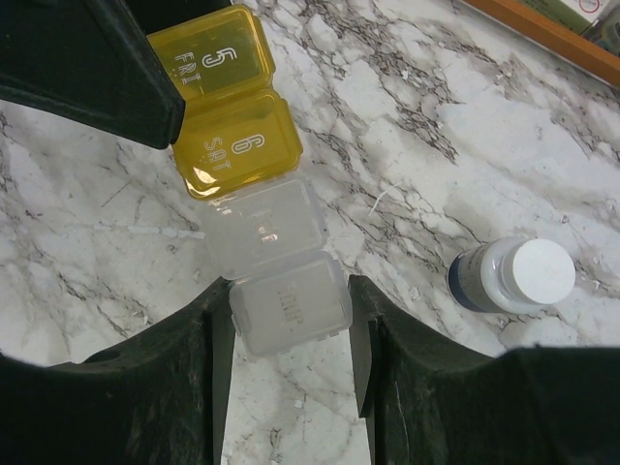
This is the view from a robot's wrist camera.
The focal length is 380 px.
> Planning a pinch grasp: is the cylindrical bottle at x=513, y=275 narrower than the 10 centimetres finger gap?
Yes
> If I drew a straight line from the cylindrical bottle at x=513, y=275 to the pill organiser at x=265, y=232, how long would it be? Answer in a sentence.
My estimate is 16.2 centimetres.
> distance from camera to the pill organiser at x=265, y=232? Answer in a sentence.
I'd estimate 12.8 centimetres.
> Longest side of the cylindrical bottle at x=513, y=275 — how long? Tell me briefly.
Roughly 8.6 centimetres.
